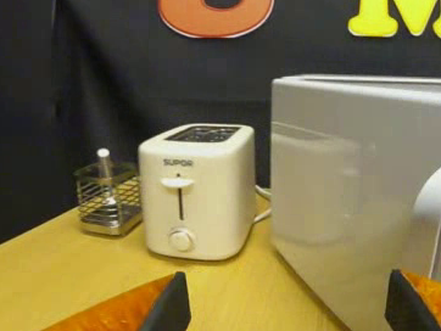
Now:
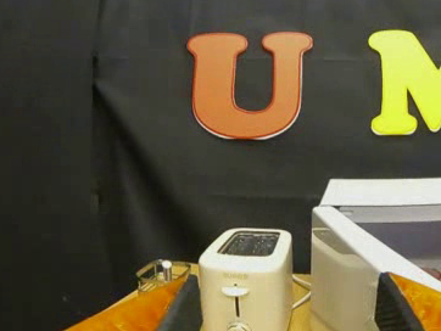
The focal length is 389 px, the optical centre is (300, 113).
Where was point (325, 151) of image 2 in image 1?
[298, 52]
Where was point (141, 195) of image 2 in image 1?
[102, 107]
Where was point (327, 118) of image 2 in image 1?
[301, 18]
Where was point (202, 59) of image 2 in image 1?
out of view
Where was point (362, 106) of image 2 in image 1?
[339, 6]
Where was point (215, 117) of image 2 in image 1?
[181, 15]
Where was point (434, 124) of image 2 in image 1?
[415, 28]
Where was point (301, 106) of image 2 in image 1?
[274, 4]
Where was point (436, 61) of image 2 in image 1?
out of view
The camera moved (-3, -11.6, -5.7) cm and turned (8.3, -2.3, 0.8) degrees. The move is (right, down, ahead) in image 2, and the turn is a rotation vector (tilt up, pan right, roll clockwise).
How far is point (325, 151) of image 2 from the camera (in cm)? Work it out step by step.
In image 1: (298, 52)
Lens distortion: too large to triangulate
Estimated depth ≈ 86.7 cm
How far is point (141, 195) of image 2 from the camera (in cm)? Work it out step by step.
In image 1: (102, 107)
Lens distortion: too large to triangulate
Estimated depth ≈ 85.9 cm
